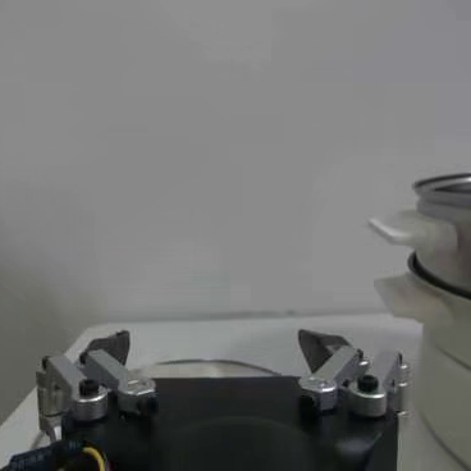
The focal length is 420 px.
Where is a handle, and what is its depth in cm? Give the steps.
Position in the image: (410, 229)
Endpoints: (370, 219), (456, 240)
Span in the image = sqrt((456 - 370)^2 + (240 - 219)^2) = 89 px
Actual span: about 7.1 cm
Distance = focal length * actual span / span in the image = 420 * 7.1 / 89 = 33.5 cm
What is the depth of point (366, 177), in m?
0.627
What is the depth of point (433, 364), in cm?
35.3
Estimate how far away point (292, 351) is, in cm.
55.4
